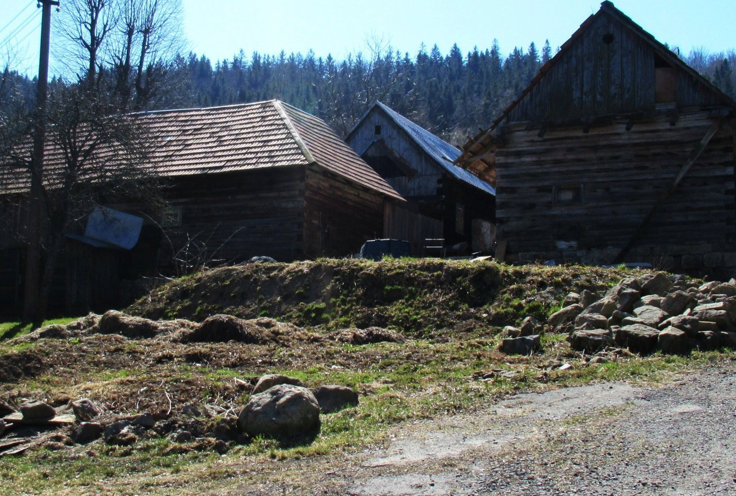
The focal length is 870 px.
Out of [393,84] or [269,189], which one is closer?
[269,189]

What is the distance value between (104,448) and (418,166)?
2893 centimetres

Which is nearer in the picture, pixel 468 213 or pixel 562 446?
pixel 562 446

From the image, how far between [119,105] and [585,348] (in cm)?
1658

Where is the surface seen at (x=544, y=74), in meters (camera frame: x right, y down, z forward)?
(4.02, -3.98, 20.77)

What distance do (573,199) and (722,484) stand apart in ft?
51.2

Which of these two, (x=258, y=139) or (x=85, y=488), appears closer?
(x=85, y=488)

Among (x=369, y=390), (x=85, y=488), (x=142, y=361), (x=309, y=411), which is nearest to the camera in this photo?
(x=85, y=488)

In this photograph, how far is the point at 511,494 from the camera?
5.56 m

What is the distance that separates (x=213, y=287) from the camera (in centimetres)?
1702

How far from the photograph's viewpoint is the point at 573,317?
12.3 meters

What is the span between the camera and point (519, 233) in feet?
69.5

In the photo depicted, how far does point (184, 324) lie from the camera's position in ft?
46.9

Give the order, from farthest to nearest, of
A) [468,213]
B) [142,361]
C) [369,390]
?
[468,213] → [142,361] → [369,390]

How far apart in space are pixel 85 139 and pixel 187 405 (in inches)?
591

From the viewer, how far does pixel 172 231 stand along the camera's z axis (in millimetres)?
24061

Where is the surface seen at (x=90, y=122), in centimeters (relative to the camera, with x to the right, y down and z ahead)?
(-710, -322, 2176)

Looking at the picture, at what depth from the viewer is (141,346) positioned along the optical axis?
1223 cm

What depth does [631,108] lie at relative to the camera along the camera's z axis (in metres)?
20.1

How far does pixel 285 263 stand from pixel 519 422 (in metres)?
10.2

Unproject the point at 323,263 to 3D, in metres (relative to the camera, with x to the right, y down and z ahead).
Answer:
(-0.85, 0.30, 16.37)

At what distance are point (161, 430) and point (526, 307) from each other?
6.96 metres

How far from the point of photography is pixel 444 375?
1026 cm
